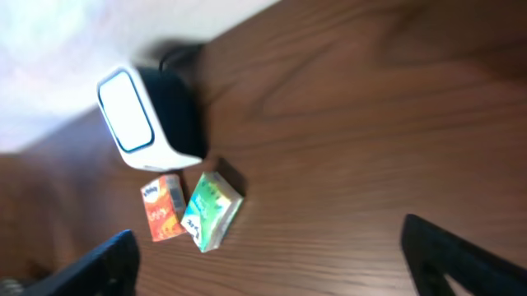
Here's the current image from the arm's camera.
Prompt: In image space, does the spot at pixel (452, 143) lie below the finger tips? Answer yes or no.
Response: no

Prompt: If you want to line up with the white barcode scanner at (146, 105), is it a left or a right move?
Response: left

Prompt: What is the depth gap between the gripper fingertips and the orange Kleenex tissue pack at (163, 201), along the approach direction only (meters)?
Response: 0.202

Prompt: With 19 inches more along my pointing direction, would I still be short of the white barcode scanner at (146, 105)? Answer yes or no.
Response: no

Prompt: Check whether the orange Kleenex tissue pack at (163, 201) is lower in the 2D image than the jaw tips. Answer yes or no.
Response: no

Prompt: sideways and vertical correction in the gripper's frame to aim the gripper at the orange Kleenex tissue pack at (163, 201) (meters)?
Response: left by 0.123, then down by 0.128

